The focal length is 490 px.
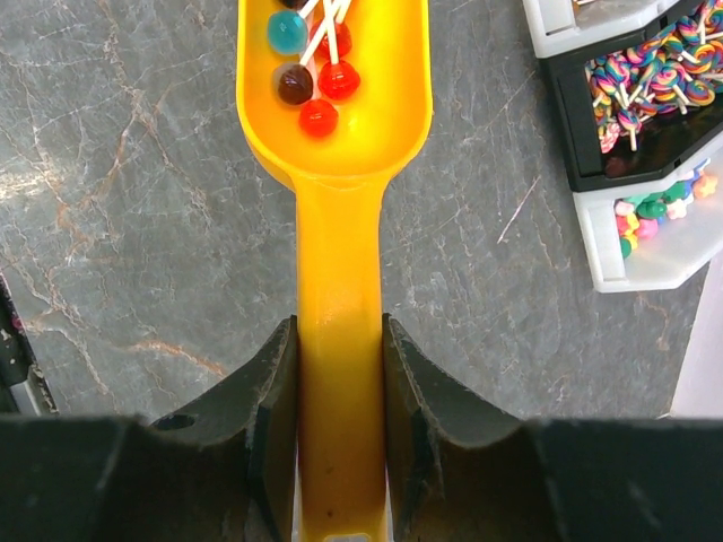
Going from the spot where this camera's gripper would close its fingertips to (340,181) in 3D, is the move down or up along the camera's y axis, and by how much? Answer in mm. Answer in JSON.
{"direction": "up", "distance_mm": 42}

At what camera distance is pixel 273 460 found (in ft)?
0.263

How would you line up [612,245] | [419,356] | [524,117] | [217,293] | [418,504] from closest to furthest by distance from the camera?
[418,504]
[419,356]
[217,293]
[524,117]
[612,245]

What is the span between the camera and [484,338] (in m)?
0.479

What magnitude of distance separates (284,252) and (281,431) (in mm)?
271

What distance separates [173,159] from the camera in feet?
0.980

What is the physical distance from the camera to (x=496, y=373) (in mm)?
507

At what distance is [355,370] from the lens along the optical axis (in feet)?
0.407

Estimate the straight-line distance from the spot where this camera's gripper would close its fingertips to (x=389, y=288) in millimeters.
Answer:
259

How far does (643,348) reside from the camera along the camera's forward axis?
61.3cm

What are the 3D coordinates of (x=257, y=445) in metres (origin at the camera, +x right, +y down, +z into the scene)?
(-0.014, 0.024, 0.067)

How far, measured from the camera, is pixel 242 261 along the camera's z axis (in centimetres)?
34.2

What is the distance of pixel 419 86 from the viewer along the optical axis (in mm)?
151

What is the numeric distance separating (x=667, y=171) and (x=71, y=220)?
42.6 centimetres

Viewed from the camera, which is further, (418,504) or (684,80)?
(684,80)

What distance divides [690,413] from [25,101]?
2.768 ft

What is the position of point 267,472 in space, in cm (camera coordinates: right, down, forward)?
(-1.4, 3.0, 7.3)

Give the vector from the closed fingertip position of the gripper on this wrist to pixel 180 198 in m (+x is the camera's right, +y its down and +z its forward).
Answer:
(-0.110, -0.064, 0.159)

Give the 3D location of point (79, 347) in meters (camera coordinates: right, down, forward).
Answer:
(-0.185, 0.050, 0.314)

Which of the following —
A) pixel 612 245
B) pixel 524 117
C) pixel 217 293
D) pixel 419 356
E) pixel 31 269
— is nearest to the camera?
pixel 419 356

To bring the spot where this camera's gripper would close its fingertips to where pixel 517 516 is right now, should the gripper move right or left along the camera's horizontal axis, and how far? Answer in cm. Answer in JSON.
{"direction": "right", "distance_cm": 1.9}

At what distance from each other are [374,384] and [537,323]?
1.381 feet

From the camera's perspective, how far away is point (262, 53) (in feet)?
0.522

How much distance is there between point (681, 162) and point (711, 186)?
14.6 cm

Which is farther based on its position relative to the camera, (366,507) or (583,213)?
(583,213)

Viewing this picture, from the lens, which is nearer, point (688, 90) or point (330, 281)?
point (330, 281)

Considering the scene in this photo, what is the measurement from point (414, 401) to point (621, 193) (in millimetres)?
388
